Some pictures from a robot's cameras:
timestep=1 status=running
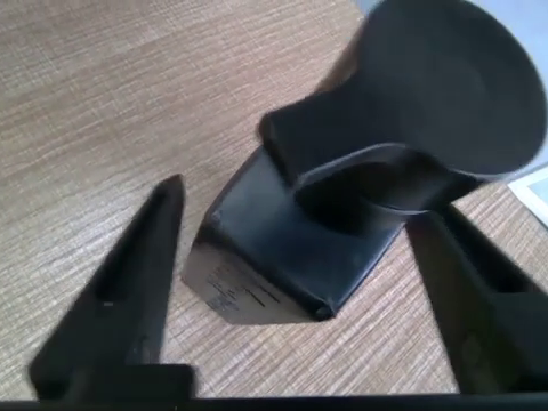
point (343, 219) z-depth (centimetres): 7.5
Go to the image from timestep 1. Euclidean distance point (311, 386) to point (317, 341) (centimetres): 1.8
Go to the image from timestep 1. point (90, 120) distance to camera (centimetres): 16.5
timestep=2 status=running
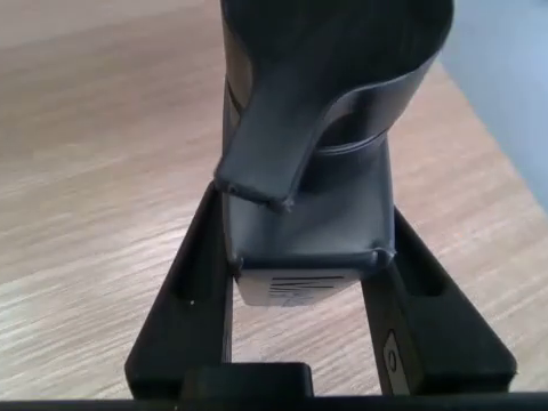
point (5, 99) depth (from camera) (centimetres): 22.4
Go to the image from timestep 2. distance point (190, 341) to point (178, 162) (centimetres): 17.5
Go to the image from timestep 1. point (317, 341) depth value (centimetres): 16.6
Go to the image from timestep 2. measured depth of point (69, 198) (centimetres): 21.0
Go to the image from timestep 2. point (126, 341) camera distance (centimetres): 18.9
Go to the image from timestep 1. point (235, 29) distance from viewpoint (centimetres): 20.8
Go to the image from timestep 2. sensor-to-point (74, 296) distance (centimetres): 19.2
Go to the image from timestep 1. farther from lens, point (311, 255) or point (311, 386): point (311, 386)
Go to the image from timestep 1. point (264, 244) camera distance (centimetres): 7.6
